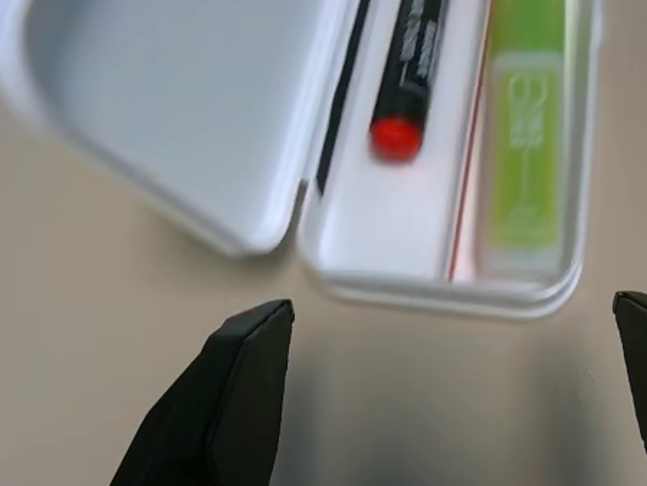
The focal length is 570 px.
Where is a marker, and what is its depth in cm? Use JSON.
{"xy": [401, 109], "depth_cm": 18.0}
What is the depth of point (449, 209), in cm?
17.8
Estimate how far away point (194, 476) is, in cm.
7.8
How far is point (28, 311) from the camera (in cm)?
18.0
